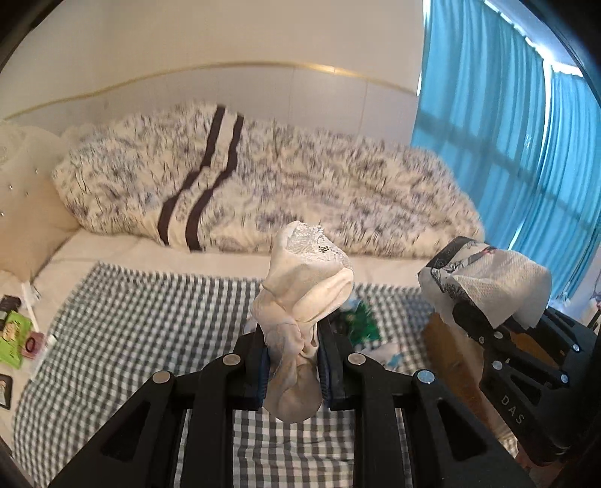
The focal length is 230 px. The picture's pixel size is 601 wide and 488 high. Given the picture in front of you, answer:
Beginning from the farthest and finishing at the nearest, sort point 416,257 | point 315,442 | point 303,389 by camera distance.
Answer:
point 416,257 > point 315,442 > point 303,389

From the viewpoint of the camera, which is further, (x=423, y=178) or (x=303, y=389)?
(x=423, y=178)

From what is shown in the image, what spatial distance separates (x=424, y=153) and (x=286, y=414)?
100.6 cm

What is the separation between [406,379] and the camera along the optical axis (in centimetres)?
6.5

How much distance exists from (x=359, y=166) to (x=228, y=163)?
1.510 feet

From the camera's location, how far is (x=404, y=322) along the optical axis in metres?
0.401

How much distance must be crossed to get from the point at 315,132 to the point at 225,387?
96.0 cm

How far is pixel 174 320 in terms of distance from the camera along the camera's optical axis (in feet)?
1.221

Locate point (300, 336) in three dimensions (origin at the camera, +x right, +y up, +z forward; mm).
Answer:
(4, -31, 89)

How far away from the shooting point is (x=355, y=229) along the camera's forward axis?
551mm

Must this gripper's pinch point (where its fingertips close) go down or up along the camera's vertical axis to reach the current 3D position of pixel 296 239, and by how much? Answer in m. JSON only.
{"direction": "up", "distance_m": 0.043}

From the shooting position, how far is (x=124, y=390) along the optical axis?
24.0cm

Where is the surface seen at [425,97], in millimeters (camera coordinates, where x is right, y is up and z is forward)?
(830, 987, 993)

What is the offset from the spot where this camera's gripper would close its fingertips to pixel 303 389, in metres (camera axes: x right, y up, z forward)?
(0.005, -0.020, -0.045)

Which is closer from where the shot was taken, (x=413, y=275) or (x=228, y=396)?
(x=228, y=396)

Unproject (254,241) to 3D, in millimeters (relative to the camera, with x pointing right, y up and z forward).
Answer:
(-88, 37, 540)

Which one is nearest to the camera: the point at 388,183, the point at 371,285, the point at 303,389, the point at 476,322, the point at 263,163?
the point at 303,389

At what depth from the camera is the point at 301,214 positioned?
0.576m

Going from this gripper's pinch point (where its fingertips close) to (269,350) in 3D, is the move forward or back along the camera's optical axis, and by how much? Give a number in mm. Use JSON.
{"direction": "back", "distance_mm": 41}

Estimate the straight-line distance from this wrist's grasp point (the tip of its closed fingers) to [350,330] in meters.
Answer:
0.279

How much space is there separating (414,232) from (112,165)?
967 millimetres

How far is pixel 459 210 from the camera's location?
2.028 ft

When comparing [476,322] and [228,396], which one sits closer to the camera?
[228,396]

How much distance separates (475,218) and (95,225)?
1.255 m

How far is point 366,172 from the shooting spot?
0.742 meters

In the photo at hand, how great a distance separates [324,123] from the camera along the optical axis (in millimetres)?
1081

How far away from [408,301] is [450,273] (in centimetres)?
33.4
